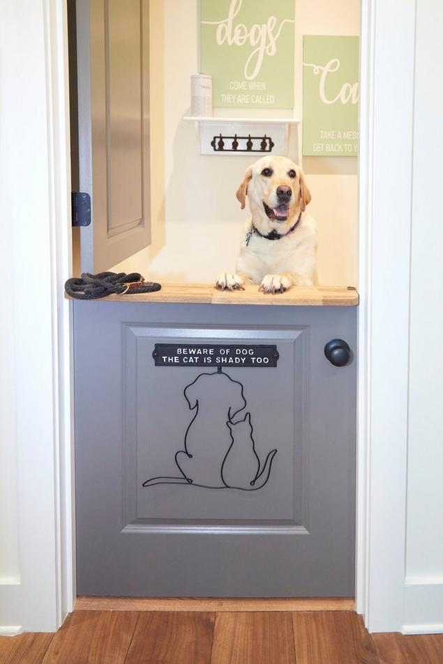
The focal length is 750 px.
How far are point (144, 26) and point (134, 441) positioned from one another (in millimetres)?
1501

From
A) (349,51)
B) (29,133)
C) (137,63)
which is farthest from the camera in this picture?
(349,51)

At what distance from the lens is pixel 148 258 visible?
3.57m

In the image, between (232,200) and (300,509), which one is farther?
(232,200)

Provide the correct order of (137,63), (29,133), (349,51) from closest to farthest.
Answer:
(29,133), (137,63), (349,51)

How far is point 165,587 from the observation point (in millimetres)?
2031

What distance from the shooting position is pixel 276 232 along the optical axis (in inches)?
100

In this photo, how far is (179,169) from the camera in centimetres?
351

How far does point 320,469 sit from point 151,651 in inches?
24.5

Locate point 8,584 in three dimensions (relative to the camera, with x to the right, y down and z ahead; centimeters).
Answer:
(-55, 65, 192)

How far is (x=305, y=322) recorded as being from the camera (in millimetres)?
1959

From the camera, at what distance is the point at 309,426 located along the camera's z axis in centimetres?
198

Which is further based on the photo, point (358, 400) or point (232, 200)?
point (232, 200)

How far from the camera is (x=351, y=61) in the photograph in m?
3.38

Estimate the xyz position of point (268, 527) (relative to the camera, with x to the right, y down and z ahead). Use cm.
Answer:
(13, 53, 202)

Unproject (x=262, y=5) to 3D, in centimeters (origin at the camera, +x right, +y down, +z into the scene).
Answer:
(18, -145, 331)

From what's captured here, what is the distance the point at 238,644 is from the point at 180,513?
0.37 m

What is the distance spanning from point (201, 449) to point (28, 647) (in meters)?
0.64

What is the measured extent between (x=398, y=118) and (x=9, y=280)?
1.03 metres

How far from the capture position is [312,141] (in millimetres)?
3434

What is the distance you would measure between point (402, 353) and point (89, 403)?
82cm

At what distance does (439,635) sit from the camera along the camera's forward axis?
1.89 meters

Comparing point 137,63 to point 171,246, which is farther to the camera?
point 171,246
